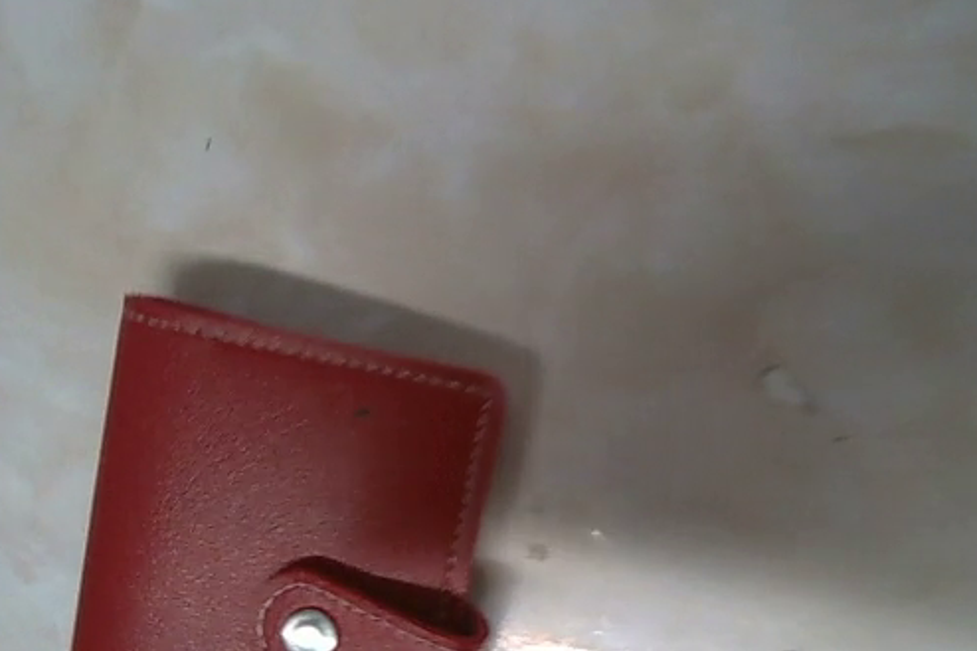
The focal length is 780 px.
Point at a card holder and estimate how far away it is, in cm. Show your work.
Pixel: (269, 505)
Endpoints: (83, 561), (487, 627)
Apparent size = √((487 - 83)² + (627 - 561)²) = 409 px
True size ≈ 7.8 cm
Distance from the camera = focal length · true size / apparent size = 780 · 7.8 / 409 = 14.9 cm
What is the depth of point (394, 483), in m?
0.140
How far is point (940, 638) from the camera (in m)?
0.142
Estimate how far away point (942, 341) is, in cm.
13.6
